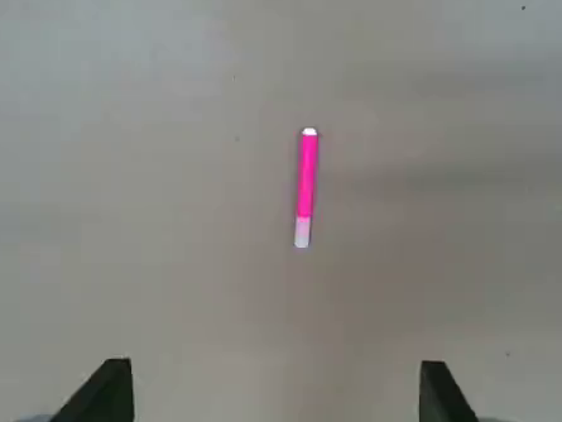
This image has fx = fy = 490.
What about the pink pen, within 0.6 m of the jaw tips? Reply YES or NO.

YES

